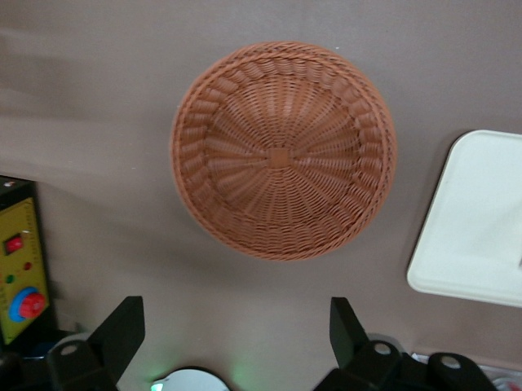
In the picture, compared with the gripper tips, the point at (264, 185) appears higher.
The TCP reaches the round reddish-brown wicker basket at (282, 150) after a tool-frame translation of 41 mm to the right, 74 mm up and 298 mm forward.
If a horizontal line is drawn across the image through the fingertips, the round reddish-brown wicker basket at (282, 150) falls above it.
